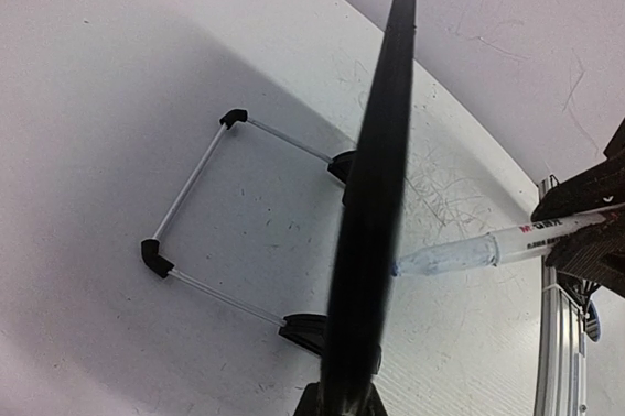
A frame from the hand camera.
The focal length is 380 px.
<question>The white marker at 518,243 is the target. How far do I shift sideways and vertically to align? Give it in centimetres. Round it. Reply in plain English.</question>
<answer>Centering the claw on the white marker at 518,243 means moving it 5 cm right and 4 cm up.</answer>
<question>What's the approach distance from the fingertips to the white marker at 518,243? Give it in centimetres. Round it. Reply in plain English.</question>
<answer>Moving straight along its axis, the tool tip reaches the level of the white marker at 518,243 after 2 cm.</answer>
